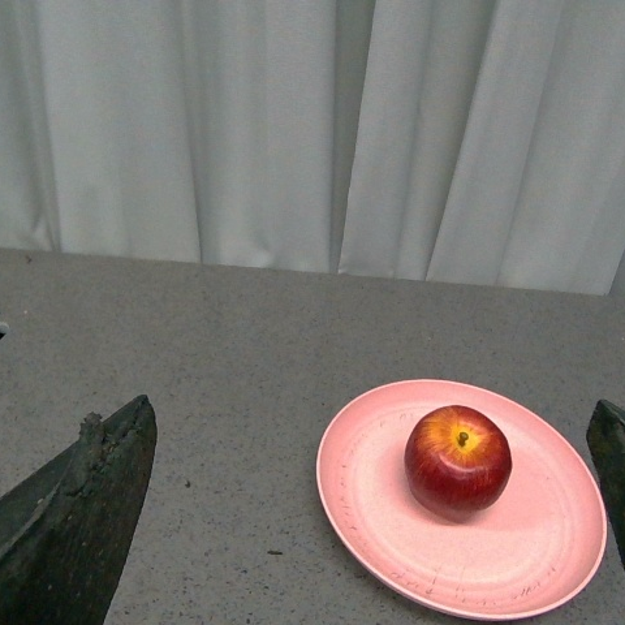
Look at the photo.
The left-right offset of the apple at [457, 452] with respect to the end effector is 9.1 cm to the right.
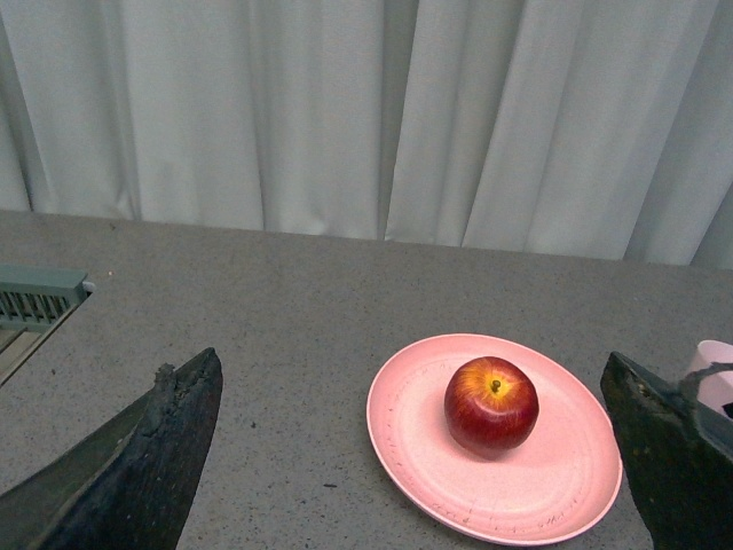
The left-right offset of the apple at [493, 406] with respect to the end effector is 9.4 cm to the right.
